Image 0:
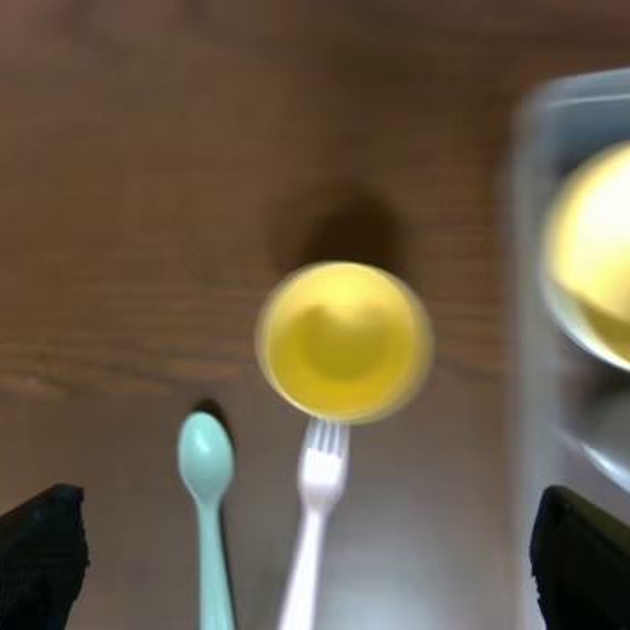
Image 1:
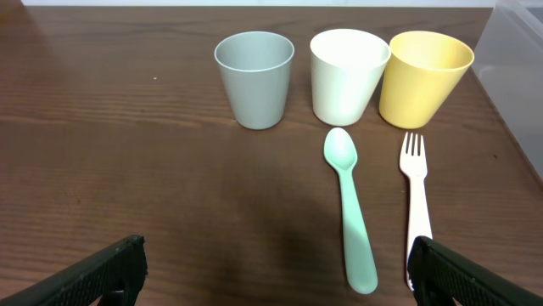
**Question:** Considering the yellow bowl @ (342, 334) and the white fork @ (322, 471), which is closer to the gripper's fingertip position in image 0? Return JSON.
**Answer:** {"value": "yellow bowl"}

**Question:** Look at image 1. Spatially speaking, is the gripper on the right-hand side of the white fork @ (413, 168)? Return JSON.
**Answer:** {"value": false}

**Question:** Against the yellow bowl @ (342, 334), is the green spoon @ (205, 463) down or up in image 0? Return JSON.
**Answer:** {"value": "down"}

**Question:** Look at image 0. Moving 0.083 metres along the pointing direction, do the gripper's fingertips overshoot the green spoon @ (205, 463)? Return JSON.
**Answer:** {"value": false}

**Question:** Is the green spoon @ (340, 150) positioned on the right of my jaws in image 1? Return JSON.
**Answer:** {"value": true}

